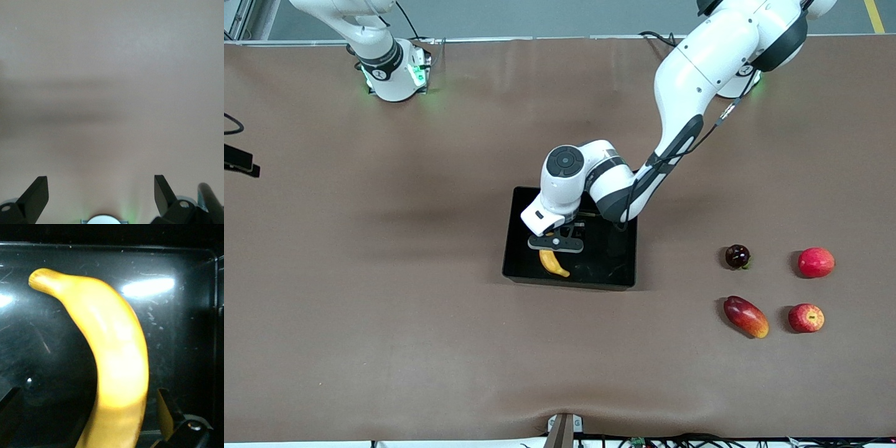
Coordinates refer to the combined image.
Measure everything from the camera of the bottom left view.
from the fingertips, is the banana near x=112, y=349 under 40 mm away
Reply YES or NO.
NO

